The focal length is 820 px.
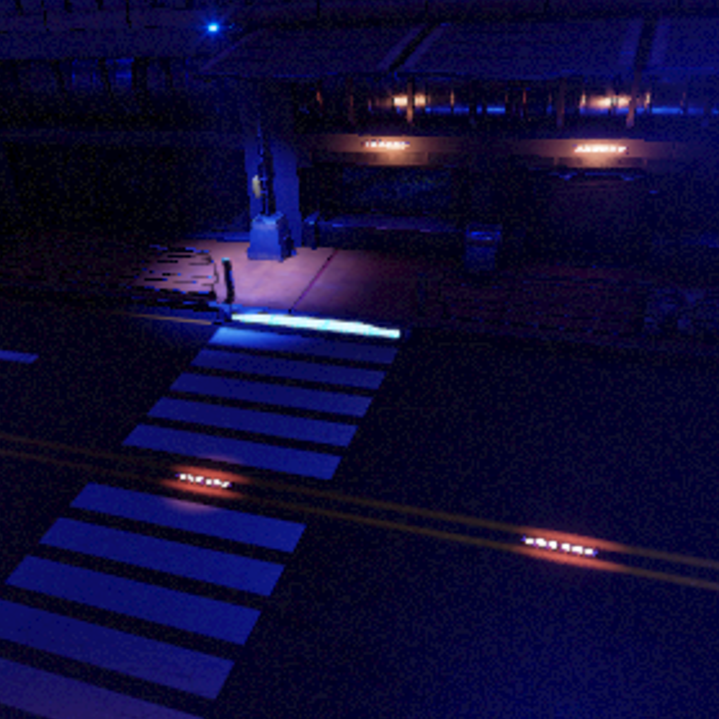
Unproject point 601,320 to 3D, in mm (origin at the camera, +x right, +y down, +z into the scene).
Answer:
(5160, -671, 19187)

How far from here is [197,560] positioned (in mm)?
13619

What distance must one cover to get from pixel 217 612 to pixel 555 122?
14978 millimetres

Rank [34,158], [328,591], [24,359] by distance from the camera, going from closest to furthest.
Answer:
[328,591], [24,359], [34,158]

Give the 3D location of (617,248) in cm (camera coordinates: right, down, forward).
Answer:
(632, -256, 2250)

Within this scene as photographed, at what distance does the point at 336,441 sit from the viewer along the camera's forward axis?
1647 cm

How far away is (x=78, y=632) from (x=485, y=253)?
45.4 ft

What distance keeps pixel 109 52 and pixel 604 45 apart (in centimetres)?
1278

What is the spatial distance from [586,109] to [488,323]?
5326 mm

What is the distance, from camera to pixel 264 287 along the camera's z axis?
2211 centimetres

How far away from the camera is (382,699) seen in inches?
439

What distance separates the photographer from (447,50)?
17.5 metres

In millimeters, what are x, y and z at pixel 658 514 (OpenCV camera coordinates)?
(4986, 2717, 14462)

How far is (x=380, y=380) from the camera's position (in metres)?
18.4

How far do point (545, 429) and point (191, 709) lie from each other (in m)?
8.93

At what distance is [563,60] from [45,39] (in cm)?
1428

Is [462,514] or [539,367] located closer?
[462,514]

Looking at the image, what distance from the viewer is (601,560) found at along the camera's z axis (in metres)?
13.5

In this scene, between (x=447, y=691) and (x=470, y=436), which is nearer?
(x=447, y=691)

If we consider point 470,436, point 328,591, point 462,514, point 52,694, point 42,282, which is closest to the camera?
point 52,694

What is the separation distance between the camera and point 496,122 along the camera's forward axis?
2222cm

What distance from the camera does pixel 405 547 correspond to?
45.4ft
